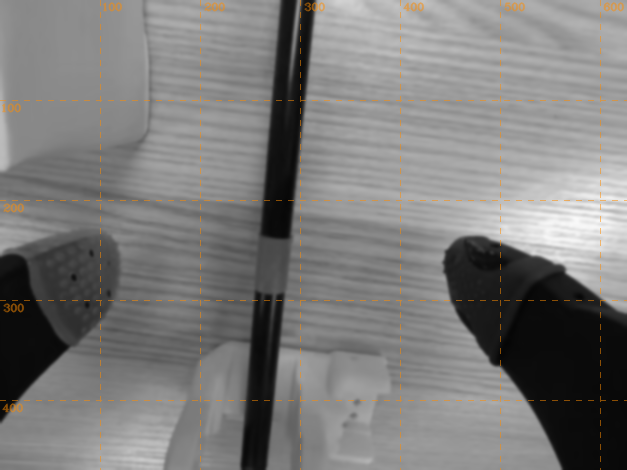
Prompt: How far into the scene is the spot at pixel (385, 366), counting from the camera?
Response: 18 cm

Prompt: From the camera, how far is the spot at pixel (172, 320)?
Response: 18 cm

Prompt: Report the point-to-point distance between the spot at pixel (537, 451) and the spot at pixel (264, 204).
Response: 21 cm

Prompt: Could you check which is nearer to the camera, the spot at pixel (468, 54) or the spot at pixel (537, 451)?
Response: the spot at pixel (468, 54)

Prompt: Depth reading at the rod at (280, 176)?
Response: 14 cm

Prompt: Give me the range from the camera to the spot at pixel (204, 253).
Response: 17 cm

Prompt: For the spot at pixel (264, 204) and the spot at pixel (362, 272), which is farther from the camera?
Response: the spot at pixel (362, 272)

